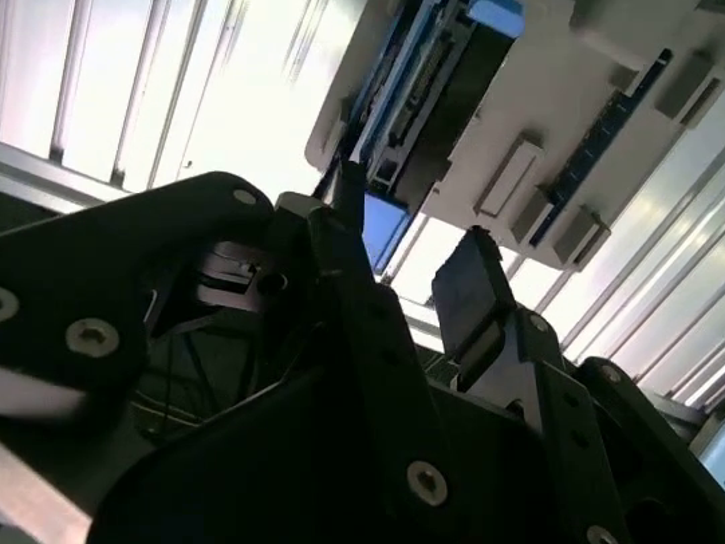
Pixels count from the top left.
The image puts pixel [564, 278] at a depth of 39.7 cm.
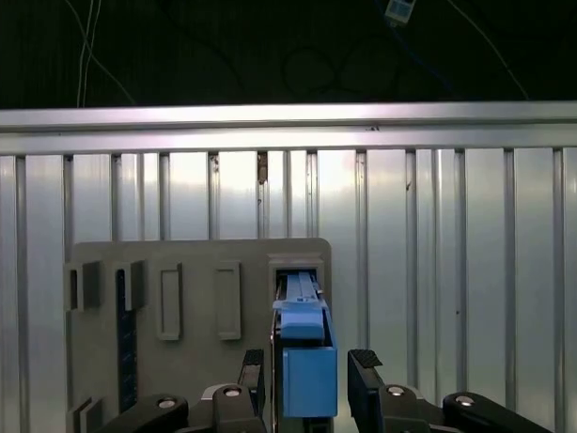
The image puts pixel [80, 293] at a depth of 27.1 cm.
